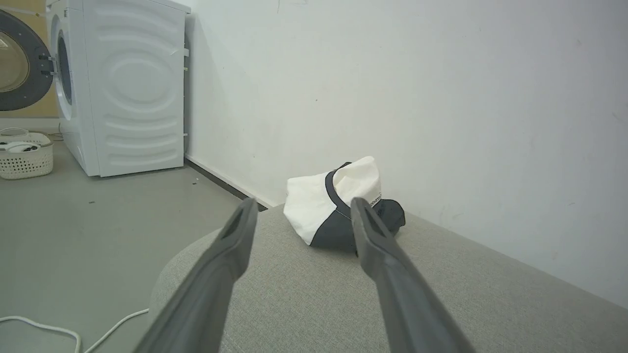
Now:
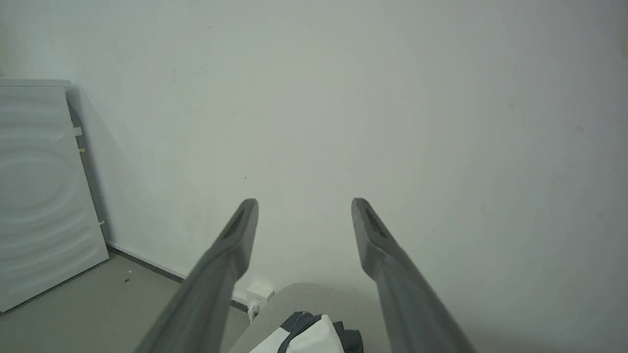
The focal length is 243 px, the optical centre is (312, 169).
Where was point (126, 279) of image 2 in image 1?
[194, 183]
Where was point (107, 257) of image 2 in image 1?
[182, 164]
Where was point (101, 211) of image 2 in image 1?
[186, 125]
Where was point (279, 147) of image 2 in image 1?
[352, 73]
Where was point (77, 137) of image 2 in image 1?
[185, 57]
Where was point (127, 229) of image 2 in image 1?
[204, 143]
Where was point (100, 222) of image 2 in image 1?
[184, 134]
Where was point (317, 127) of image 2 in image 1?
[389, 55]
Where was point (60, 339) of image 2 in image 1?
[140, 204]
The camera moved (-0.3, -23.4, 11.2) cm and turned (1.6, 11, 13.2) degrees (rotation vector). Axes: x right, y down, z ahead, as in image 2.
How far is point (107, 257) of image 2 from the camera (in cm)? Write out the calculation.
Same point in image 1: (182, 164)
Lens distortion: too large to triangulate
Estimated depth: about 122.8 cm
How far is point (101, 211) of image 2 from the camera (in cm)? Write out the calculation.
Same point in image 1: (186, 125)
Lens distortion: too large to triangulate
Estimated depth: about 121.4 cm
